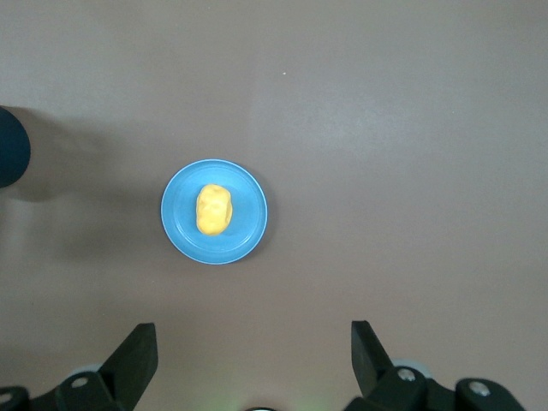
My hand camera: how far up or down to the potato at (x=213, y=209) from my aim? up by 0.6 cm
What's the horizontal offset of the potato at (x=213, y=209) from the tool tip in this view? left by 9.6 cm
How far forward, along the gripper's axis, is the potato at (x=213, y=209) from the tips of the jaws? 42.9 cm
